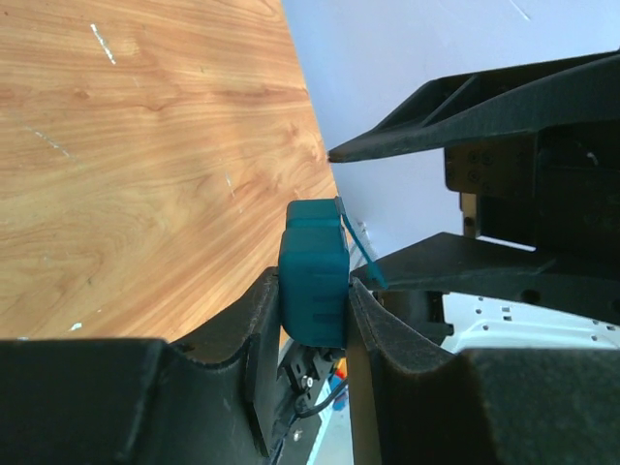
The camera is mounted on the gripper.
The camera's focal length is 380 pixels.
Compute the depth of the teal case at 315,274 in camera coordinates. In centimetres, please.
Roughly 12.0 centimetres.
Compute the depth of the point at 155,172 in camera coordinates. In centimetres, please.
Roughly 27.7 centimetres.
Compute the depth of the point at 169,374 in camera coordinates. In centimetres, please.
Roughly 4.2 centimetres.
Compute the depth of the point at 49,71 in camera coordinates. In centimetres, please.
Roughly 21.6 centimetres.
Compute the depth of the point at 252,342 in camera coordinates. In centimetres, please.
Roughly 8.1 centimetres.
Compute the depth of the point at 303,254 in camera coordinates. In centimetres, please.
Roughly 12.1 centimetres.
